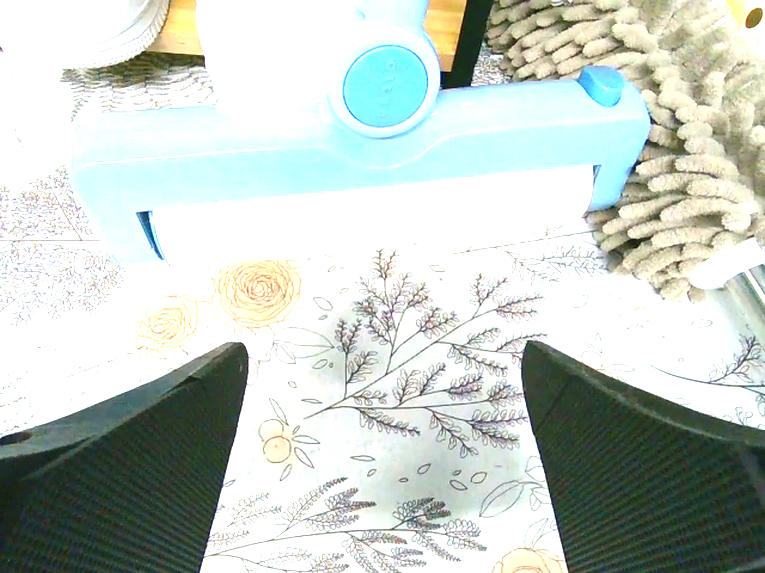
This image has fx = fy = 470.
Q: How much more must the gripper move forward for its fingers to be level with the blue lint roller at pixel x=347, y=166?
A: 66 mm
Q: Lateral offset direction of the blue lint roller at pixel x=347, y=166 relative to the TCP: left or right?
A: left
